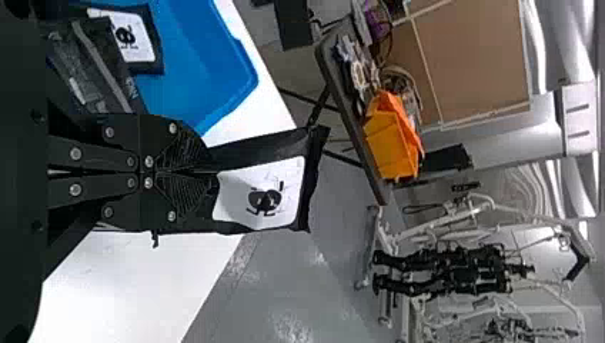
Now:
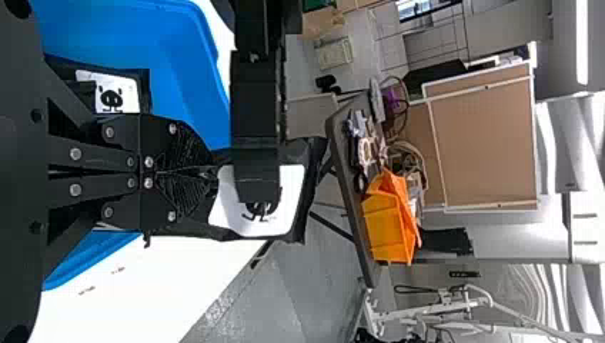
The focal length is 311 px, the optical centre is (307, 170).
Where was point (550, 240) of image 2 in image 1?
[544, 139]
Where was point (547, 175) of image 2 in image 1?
[538, 73]
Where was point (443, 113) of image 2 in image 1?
[428, 28]
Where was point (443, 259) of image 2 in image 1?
[444, 176]
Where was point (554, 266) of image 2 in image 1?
[549, 163]
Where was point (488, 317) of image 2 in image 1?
[492, 220]
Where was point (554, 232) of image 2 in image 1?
[547, 131]
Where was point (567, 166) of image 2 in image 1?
[557, 61]
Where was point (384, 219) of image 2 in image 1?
[386, 138]
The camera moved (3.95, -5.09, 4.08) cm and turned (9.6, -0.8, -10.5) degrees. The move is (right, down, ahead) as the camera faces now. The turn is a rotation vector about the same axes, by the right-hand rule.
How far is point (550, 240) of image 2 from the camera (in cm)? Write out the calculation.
In image 1: (544, 139)
Lens distortion: small
Without the rotation = (544, 139) rotated by (-9.6, 0.8, 10.5) degrees = (550, 236)
Parallax in y = 236 - 240 = -4 px, too small to triangulate
Depth by eye ≈ 416.7 cm
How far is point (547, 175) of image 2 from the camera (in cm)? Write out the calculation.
In image 1: (538, 73)
Lens distortion: small
Without the rotation = (538, 73) rotated by (-9.6, 0.8, 10.5) degrees = (548, 170)
Parallax in y = 170 - 175 = -5 px, too small to triangulate
Depth by eye ≈ 343.0 cm
